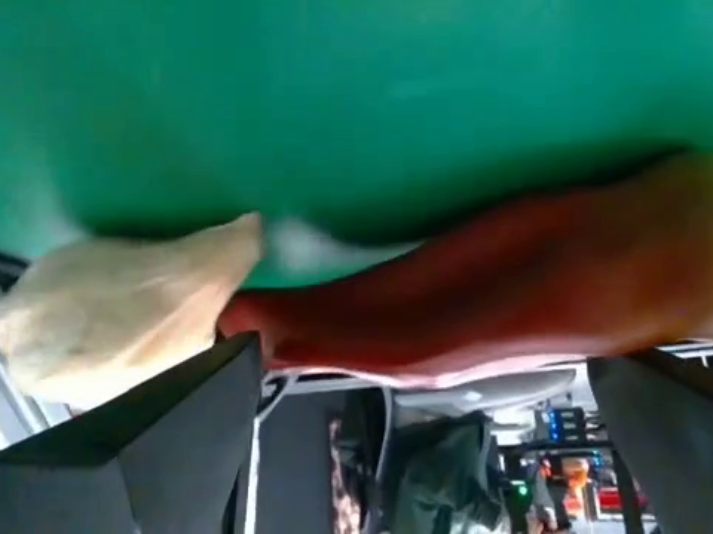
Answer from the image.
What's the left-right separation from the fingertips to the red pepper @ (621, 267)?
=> 33 millimetres right
